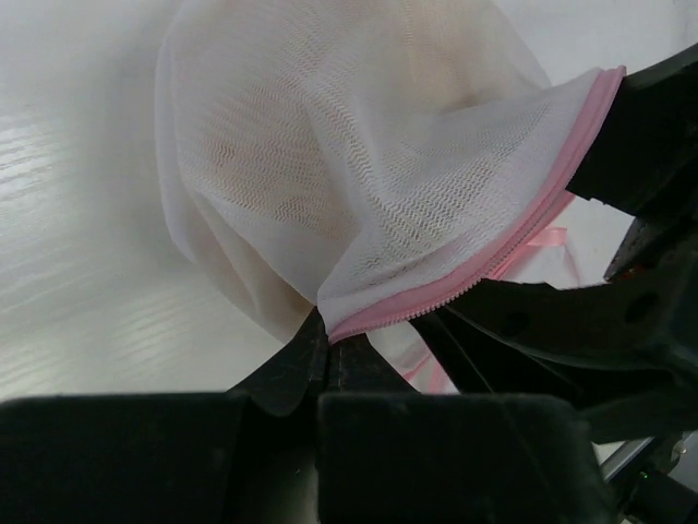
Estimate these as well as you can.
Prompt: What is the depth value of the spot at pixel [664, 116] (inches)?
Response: Its depth is about 5.5 inches.

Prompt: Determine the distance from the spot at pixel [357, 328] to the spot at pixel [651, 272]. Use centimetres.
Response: Straight line: 6.3 centimetres.

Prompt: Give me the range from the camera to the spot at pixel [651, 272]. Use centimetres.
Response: Approximately 7.8 centimetres.

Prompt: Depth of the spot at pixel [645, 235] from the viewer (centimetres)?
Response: Somewhere near 14.5 centimetres.

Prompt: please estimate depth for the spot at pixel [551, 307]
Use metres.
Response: 0.097 metres.

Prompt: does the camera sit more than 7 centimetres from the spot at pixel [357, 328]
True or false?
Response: true

